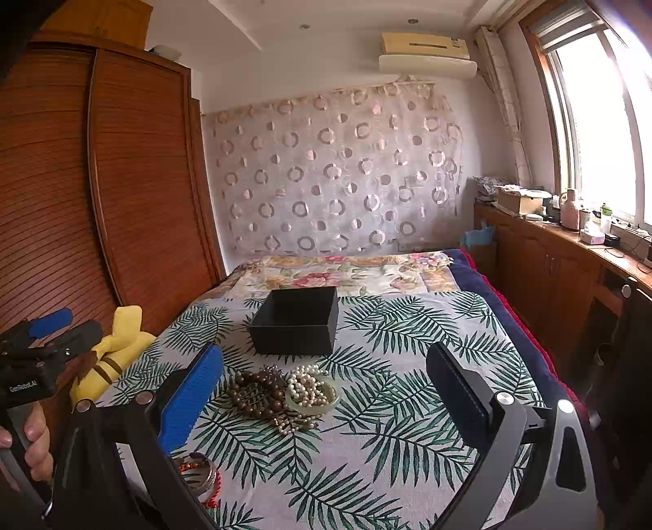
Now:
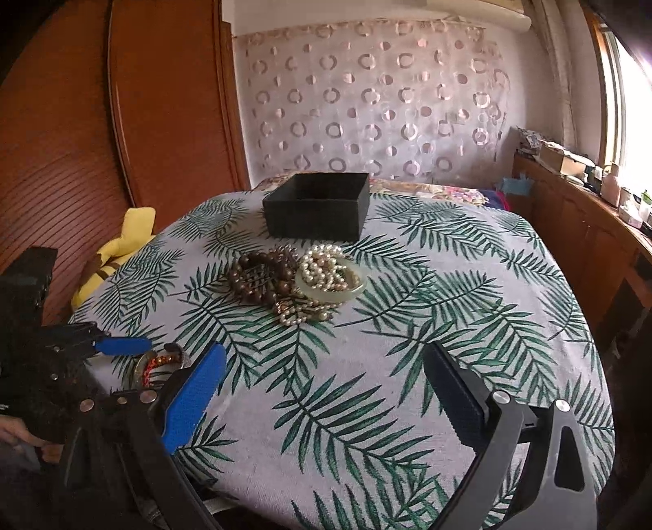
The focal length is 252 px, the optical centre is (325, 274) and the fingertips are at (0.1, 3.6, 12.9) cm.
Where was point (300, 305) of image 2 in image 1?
[292, 417]
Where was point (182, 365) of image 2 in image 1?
[209, 469]
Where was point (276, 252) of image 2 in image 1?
[265, 372]
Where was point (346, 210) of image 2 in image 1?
[319, 332]
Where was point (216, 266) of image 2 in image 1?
[216, 382]
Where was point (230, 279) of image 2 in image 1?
[232, 397]
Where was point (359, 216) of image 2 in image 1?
[330, 334]
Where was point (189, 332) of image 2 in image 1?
[207, 442]
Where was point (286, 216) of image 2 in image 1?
[269, 338]
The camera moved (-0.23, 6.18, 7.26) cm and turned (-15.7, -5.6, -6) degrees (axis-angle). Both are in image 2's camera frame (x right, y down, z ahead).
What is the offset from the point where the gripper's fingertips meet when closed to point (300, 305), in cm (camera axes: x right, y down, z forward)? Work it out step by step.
In image 1: (292, 417)
Lens distortion: too large to triangulate
Depth ≈ 23.7 cm
Right of the camera = (x - centre x) * depth / focal length = (300 - 325) * 23.7 / 252 = -2.4 cm
Down from the camera = (y - centre y) * depth / focal length = (305 - 274) * 23.7 / 252 = 2.9 cm
Offset = (right, down, depth) - fingertips = (-2.4, 2.9, 23.7) - (0.1, 3.6, 12.9) = (-2.5, -0.7, 10.8) cm
Between the fingers? no
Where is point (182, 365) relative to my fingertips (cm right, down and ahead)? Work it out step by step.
In image 1: (209, 469)
Lens distortion: too large to triangulate
Depth ≈ 17.7 cm
Right of the camera ≈ -12.1 cm
Down from the camera ≈ 7.7 cm
Offset = (right, down, depth) - fingertips = (-12.1, 7.7, 17.7) - (0.1, 3.6, 12.9) = (-12.2, 4.1, 4.8) cm
Between the fingers? no
